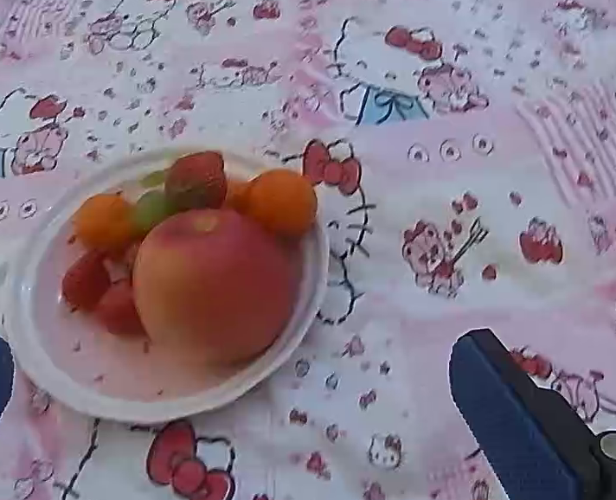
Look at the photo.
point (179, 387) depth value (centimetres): 27.3
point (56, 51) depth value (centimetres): 47.6
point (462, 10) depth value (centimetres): 43.7
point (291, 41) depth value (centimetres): 44.2
